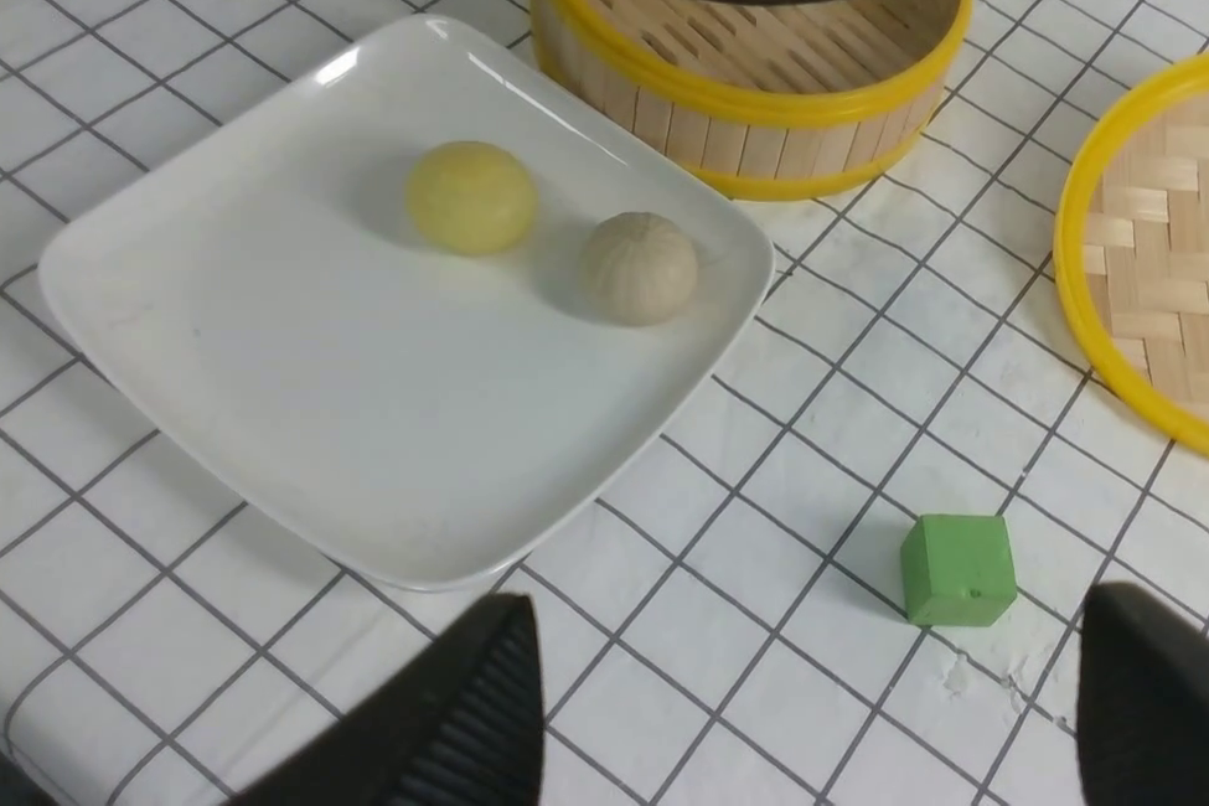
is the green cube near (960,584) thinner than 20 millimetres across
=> No.
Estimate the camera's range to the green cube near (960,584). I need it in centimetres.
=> 41.7
